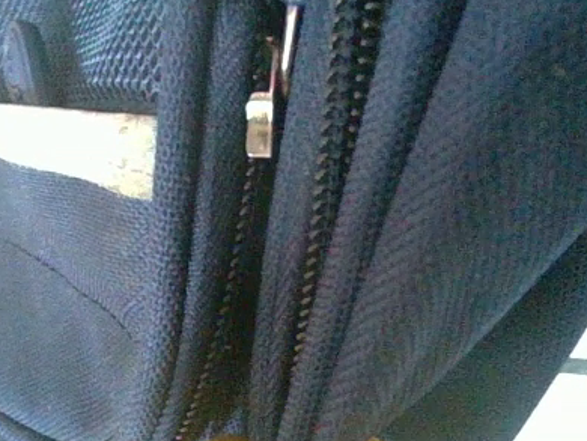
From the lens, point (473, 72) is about 6 cm away.
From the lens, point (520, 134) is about 6 cm away.
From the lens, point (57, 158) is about 11 cm away.
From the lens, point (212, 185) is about 8 cm away.
